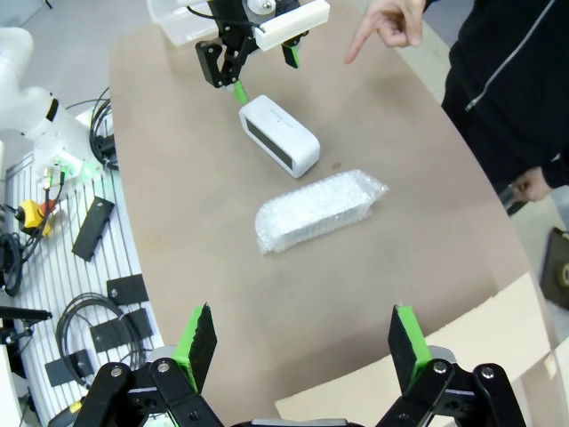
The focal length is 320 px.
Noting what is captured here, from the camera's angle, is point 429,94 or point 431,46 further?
point 431,46

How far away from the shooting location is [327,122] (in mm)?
537

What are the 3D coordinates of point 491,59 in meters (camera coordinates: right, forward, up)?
(0.378, 0.452, 0.296)

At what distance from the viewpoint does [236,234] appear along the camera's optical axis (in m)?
0.490

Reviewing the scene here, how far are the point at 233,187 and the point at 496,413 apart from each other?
484mm

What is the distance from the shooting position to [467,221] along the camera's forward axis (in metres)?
0.465

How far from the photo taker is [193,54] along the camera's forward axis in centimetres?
61.8

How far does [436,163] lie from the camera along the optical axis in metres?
0.499

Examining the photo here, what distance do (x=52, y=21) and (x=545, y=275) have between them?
4534 mm

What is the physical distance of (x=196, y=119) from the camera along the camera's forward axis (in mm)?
563

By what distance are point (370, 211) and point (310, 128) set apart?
0.175 metres

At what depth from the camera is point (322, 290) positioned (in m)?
0.455

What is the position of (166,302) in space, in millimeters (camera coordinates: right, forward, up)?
(-183, 467, -126)

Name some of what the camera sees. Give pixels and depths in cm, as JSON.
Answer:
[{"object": "box", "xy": [484, 331], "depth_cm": 30.7}]

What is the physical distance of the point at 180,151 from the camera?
1.784ft

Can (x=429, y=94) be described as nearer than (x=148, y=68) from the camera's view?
Yes

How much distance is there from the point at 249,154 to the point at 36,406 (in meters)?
0.819

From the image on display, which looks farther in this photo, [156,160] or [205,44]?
[156,160]
